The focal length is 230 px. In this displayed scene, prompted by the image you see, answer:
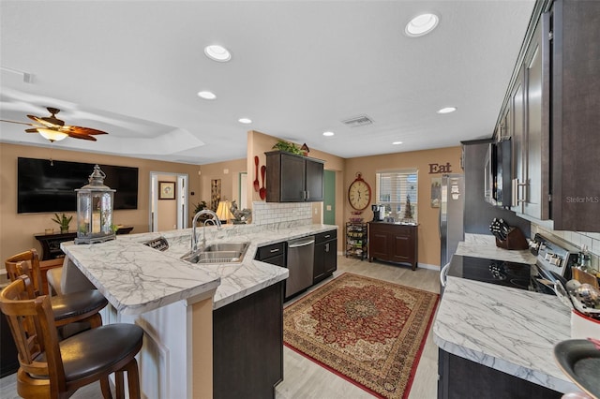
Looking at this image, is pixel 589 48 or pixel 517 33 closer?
pixel 589 48

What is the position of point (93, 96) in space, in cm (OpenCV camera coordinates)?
(-207, -103, 227)

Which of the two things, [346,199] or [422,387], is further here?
[346,199]

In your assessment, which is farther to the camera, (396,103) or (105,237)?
(396,103)

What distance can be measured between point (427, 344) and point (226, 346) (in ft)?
6.72

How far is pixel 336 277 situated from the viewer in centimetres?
398

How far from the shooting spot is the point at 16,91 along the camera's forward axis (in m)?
2.26

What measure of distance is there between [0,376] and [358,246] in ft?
16.2

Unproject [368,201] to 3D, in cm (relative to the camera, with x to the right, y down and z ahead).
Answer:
(161, 5, 529)

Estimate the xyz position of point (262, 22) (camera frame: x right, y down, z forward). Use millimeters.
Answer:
(-212, -993, 1270)

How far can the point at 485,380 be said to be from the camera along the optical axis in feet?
2.82

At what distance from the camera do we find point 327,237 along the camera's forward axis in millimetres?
3842

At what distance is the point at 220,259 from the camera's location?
7.45 ft

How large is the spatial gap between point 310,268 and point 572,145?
9.86ft

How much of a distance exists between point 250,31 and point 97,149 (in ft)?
16.8

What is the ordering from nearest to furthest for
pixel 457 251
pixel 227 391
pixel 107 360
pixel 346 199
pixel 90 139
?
pixel 107 360, pixel 227 391, pixel 457 251, pixel 90 139, pixel 346 199

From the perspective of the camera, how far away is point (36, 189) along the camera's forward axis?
14.1 feet

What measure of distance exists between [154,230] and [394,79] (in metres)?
6.62

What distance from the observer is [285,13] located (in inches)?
47.6

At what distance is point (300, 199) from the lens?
12.1ft

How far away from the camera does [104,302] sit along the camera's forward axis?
5.00ft

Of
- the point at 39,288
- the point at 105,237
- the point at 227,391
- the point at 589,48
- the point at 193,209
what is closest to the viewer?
the point at 589,48

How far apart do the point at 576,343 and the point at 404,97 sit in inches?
81.7
